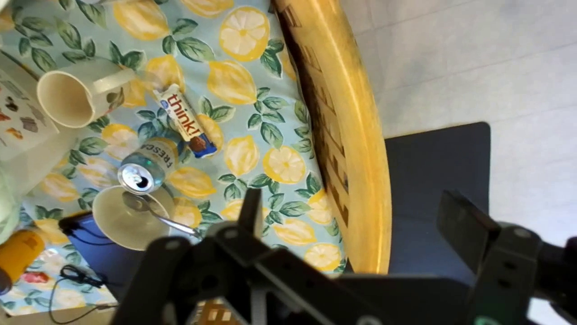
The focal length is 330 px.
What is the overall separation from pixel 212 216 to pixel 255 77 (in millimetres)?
300

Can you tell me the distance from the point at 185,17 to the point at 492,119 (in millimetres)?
1214

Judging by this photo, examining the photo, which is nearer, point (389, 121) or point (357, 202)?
point (357, 202)

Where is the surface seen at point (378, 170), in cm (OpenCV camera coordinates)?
(9.8, 0.8, 36.2)

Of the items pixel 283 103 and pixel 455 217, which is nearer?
pixel 455 217

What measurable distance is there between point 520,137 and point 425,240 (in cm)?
61.7

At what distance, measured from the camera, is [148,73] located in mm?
531

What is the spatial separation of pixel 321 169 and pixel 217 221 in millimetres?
235

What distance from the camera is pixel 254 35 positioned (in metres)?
0.492

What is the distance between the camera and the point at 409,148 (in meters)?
1.371

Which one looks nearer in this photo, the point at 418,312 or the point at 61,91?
the point at 418,312

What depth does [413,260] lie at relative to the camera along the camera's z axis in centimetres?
167.9

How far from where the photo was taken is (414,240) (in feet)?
5.298

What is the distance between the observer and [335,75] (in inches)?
13.16

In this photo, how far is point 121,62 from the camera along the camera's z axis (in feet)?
1.729

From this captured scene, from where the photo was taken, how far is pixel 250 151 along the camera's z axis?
0.593 metres

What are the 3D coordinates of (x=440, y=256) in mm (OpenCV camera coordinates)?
(748, 463, 1640)

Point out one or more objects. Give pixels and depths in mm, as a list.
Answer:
- dark flat panel (433,175): 1414 mm
- small pale bowl (121,227): 632 mm
- spoon (175,225): 605 mm
